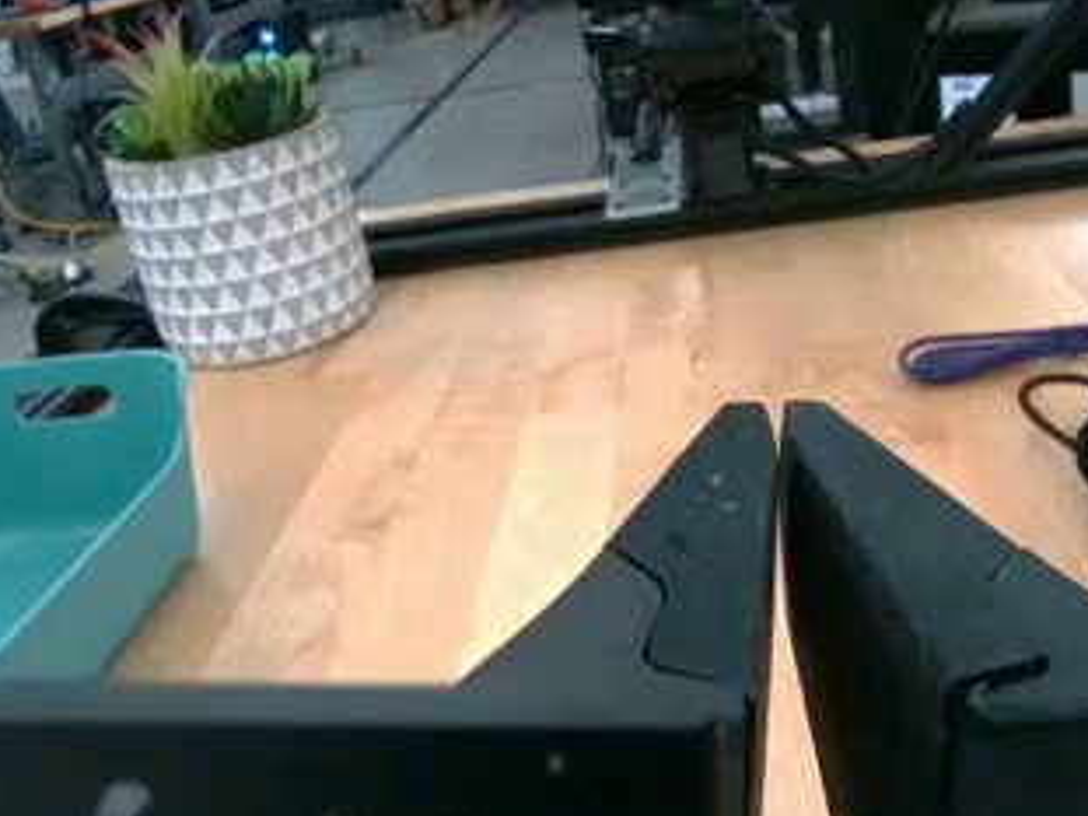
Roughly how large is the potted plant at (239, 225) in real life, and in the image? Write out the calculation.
Real size ≈ 17.0 cm
Edges: (197, 64), (274, 355)
Size in pixels = √((274 - 197)² + (355 - 64)²) = 301 px
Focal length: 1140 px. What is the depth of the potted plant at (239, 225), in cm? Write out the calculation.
Distance = focal length × real size / size in pixels = 1140 × 17.0 / 301 = 64.4 cm
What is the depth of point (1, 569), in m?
0.47
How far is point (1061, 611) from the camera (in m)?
0.07
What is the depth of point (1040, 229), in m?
0.68
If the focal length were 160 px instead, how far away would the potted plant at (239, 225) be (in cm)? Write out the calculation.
Distance = focal length × real size / size in pixels = 160 × 17.0 / 301 = 9.0 cm
